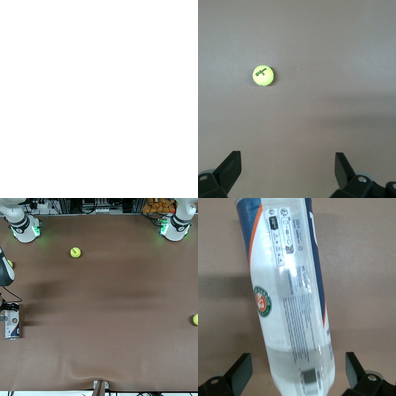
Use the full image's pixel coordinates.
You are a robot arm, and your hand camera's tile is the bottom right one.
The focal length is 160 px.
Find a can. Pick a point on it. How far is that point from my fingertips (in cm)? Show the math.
Where the fingertips would meet: pixel (299, 355), depth ≈ 16.4 cm
Can: pixel (292, 314), depth ≈ 13.6 cm
Forward = object depth − fingertip depth = 13.6 − 16.4 = -2.8 cm
Right of the fingertips ≈ -0.4 cm
Down from the fingertips ≈ -4.6 cm
Distance = √(forward² + right² + down²) = √((-2.8)² + (-0.4)² + (-4.6)²) = 5.4 cm
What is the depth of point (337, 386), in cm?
23.8
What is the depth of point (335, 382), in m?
0.237
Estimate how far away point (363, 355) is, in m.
0.234
